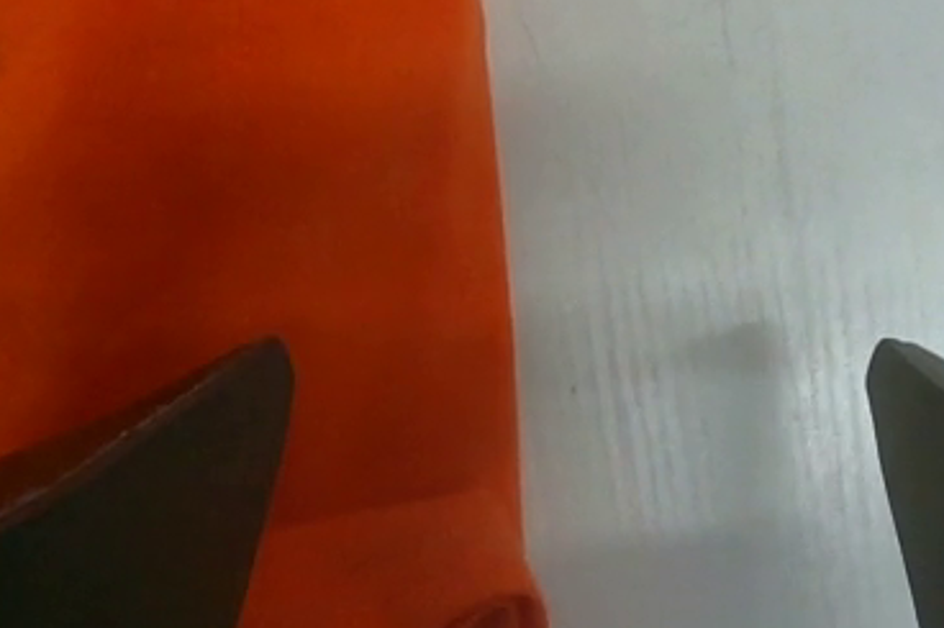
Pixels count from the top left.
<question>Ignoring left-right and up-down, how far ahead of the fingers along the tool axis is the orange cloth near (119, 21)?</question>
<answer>Close to 1.9 inches.</answer>
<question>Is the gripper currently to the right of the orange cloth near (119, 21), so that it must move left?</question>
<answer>Yes</answer>
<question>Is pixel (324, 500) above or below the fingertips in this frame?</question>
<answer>In the frame, pixel (324, 500) is below the fingertips.</answer>
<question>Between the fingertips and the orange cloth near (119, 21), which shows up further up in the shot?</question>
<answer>In the shot, the orange cloth near (119, 21) appears further up.</answer>
